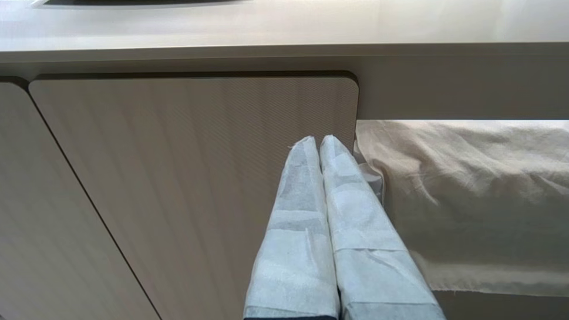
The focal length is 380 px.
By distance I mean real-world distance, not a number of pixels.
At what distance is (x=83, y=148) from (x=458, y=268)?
71.0 cm

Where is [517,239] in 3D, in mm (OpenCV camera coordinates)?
(460, 158, 749)

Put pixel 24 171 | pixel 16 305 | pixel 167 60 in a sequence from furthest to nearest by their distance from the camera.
1. pixel 16 305
2. pixel 24 171
3. pixel 167 60

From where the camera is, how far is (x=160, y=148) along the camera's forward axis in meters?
0.53

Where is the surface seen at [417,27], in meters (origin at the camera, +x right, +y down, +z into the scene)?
(0.155, -0.154, 0.450)

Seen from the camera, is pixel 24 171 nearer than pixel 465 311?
Yes

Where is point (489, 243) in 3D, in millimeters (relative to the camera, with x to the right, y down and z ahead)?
(411, 167, 759)

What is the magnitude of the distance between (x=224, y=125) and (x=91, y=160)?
0.709 feet

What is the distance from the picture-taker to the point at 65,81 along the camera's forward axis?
0.47m

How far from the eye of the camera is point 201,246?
27.09 inches

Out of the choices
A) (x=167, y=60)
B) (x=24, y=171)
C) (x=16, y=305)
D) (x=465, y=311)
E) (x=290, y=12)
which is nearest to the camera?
(x=167, y=60)

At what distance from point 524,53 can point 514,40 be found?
0.061 feet

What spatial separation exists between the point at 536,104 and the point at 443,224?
13.74 inches

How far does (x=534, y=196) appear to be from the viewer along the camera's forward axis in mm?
716

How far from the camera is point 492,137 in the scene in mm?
751

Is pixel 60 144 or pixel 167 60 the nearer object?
pixel 167 60

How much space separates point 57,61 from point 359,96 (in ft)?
1.19

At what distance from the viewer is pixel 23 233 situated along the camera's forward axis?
0.71m

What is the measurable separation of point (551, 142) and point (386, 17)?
492 millimetres

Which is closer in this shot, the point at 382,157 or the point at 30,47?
the point at 30,47

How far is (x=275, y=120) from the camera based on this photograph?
1.602ft

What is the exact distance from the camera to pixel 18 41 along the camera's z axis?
0.47 m

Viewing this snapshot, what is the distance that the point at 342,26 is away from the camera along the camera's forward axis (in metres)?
0.46
